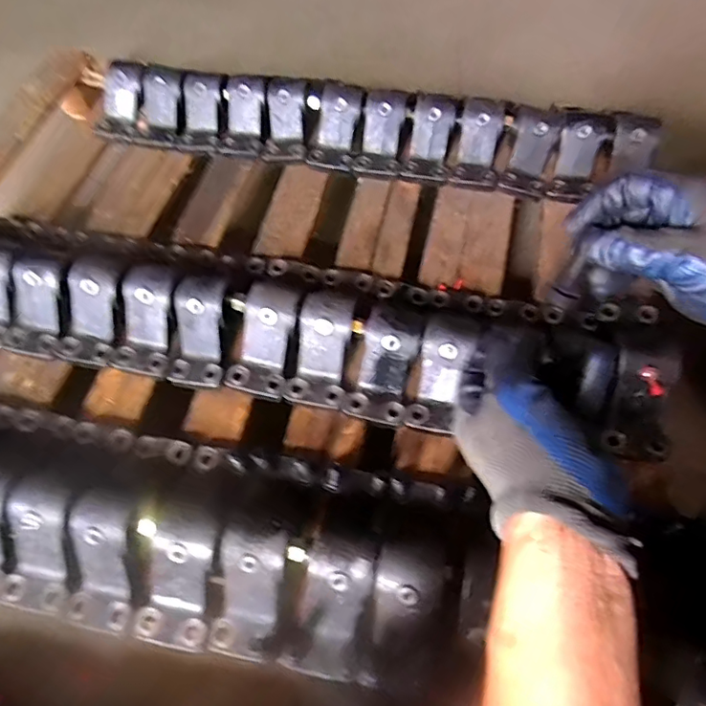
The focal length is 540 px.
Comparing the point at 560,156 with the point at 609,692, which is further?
the point at 560,156

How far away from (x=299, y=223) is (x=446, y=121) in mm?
307

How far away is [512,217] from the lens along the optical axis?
923 mm

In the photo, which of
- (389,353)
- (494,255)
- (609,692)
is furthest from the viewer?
(494,255)

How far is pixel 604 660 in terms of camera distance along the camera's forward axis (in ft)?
0.781

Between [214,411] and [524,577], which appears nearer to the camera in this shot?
[524,577]

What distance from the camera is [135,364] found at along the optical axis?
0.767 metres

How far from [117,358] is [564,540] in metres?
0.679

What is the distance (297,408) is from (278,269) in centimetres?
22.8

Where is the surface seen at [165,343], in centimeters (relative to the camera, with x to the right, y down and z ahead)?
(-26.4, -1.3, 75.7)

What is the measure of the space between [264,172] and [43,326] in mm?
445

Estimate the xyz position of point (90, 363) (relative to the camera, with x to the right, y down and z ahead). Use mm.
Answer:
(-369, 14, 758)

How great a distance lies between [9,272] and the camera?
777 millimetres

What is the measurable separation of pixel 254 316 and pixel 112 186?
1.446ft

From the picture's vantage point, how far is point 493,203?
36.51 inches

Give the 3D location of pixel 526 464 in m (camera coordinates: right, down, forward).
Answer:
(0.085, 0.055, 0.264)

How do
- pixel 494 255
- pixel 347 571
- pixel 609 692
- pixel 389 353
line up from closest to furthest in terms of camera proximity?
pixel 609 692, pixel 347 571, pixel 389 353, pixel 494 255

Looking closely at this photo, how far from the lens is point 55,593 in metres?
0.617

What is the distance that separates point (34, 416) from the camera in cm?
72.1

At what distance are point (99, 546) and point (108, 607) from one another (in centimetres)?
7.0

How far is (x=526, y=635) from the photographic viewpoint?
9.46 inches

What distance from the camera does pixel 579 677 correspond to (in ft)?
0.758
